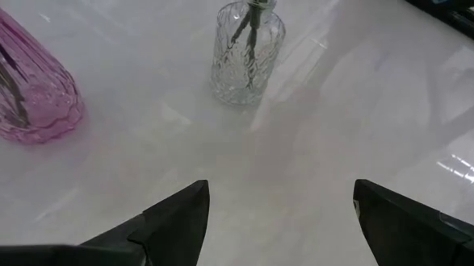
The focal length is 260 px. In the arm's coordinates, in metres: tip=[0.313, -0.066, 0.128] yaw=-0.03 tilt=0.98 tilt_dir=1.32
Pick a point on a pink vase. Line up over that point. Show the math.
Pink vase: pixel (33, 96)
Going straight down, the gripper lands at: (219, 258)
Gap right in the picture ≈ -0.163 m
Gap up in the picture ≈ 0.098 m
Picture right, in the arm's axes = (cos(yaw), sin(yaw)) = (cos(-0.03), sin(-0.03)) = (1.000, -0.030)
Picture up, in the arm's axes = (-sin(yaw), cos(yaw)) = (0.030, 1.000)
Move = gap right · picture right + gap up · picture up = -0.163 · (1.000, -0.030) + 0.098 · (0.030, 1.000) = (-0.160, 0.103) m
Target = tip + move = (0.313, -0.066) + (-0.160, 0.103) = (0.153, 0.037) m
Distance to move = √((-0.160)² + 0.103²) = 0.190 m
Already lined up (within 0.02 m)? 0.190 ≥ 0.02, so no
